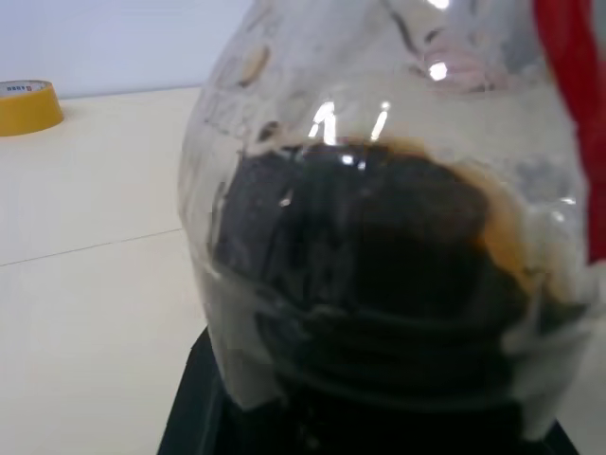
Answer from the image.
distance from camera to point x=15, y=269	8.3 inches
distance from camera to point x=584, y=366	4.6 inches
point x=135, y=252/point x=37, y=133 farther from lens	Point x=37, y=133
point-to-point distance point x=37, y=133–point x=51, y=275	11.6 inches
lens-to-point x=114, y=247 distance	8.8 inches
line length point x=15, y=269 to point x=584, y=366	10.6 inches
